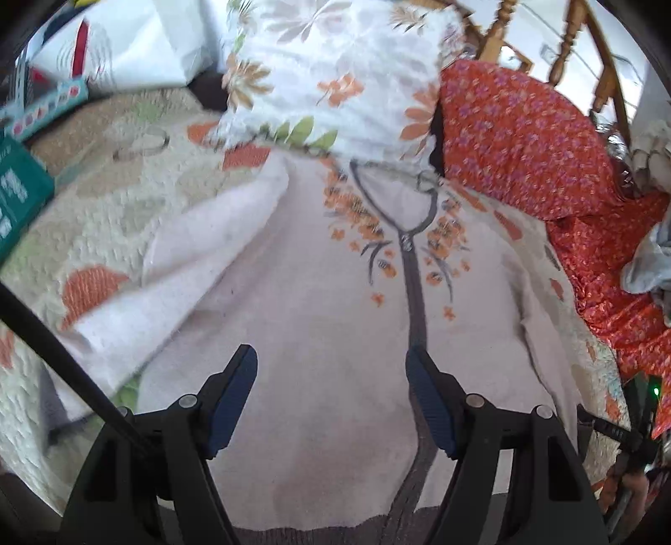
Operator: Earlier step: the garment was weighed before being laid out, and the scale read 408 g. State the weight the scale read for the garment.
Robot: 408 g
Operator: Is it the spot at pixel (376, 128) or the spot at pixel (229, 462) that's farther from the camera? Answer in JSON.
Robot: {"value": "spot at pixel (376, 128)"}
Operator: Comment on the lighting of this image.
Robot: The scene is fairly evenly lit, with brighter areas toward the top and dark corners at the edges.
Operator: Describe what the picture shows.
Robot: A pale pink long-sleeved garment with orange floral embroidery and grey trim is laid on a floral bedspread, with a floral pillow and red patterned fabric behind it and black gripper jaws in the foreground.
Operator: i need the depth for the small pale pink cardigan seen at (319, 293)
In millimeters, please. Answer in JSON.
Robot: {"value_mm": 256}
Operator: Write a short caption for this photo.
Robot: A pale embroidered garment lies spread out on a bed in front of a gripper.
